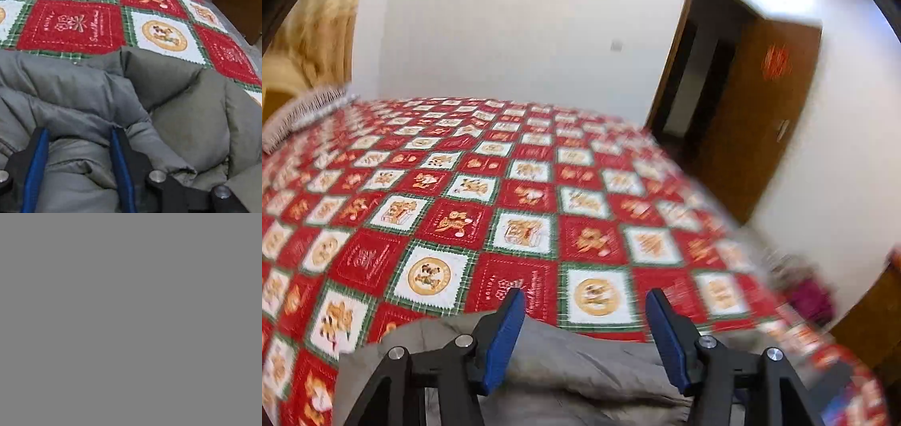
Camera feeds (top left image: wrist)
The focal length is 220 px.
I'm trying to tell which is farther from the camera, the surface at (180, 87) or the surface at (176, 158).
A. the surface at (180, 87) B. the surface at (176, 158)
A

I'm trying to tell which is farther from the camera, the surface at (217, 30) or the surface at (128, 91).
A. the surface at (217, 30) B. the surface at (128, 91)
A

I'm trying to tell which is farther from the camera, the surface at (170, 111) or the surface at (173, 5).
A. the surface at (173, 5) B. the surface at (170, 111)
A

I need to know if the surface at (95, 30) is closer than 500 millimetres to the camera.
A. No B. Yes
B

